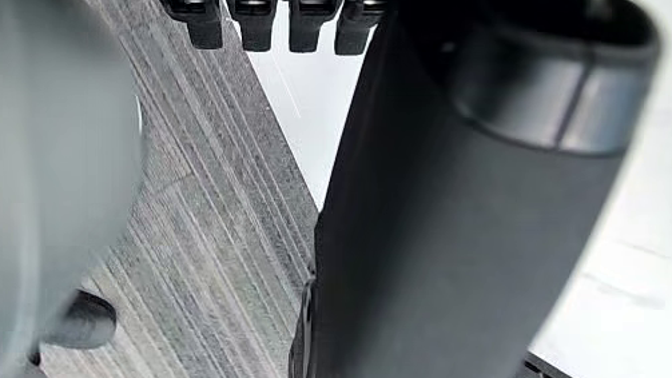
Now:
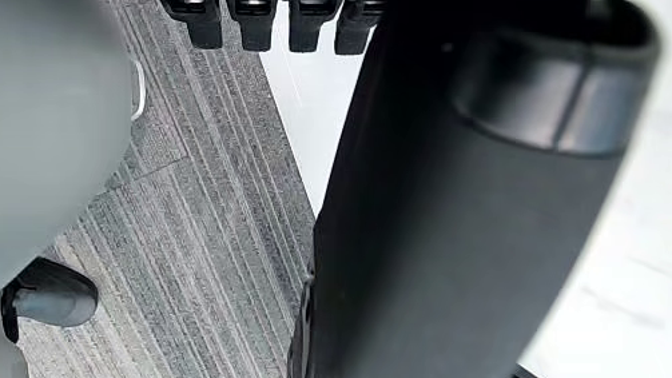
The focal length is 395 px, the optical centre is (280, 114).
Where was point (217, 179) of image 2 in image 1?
[223, 192]
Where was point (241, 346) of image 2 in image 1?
[260, 355]
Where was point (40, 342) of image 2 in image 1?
[63, 366]
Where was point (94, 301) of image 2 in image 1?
[112, 321]
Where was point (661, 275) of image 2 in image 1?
[654, 257]
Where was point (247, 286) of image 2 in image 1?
[262, 294]
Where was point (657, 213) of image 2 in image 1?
[643, 197]
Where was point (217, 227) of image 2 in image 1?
[227, 239]
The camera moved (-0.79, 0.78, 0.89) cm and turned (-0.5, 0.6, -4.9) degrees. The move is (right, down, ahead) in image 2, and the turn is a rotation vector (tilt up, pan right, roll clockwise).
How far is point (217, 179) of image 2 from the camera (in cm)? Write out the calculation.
In image 1: (223, 192)
Lens distortion: small
Without the rotation = (223, 192) rotated by (0.5, -0.6, 4.9) degrees = (213, 183)
Shift in x = 213 - 217 = -4 px, too small to triangulate
Depth: about 56.2 cm
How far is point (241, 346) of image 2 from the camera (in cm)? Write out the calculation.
In image 1: (260, 355)
Lens distortion: small
Without the rotation = (260, 355) rotated by (0.5, -0.6, 4.9) degrees = (236, 348)
Shift in x = 236 - 241 = -5 px, too small to triangulate
Depth: about 60.6 cm
